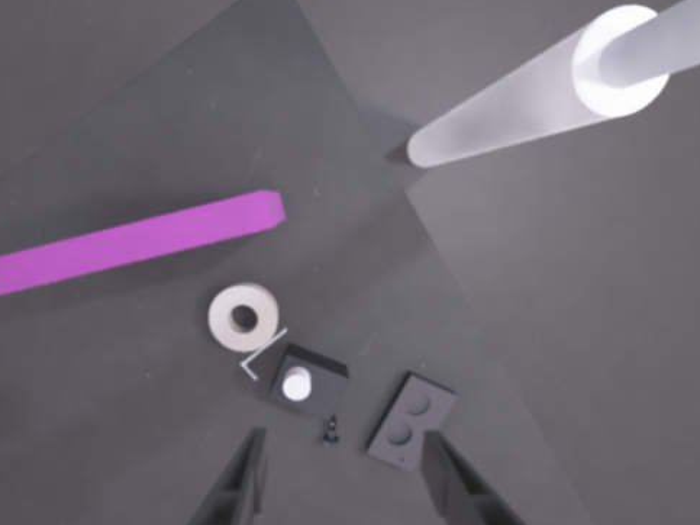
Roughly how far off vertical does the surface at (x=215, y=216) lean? Roughly 90°.
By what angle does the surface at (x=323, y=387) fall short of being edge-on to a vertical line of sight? Roughly 90°.
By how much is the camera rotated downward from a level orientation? Roughly 80°.
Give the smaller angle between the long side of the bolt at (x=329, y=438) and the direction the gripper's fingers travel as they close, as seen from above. Roughly 86°.
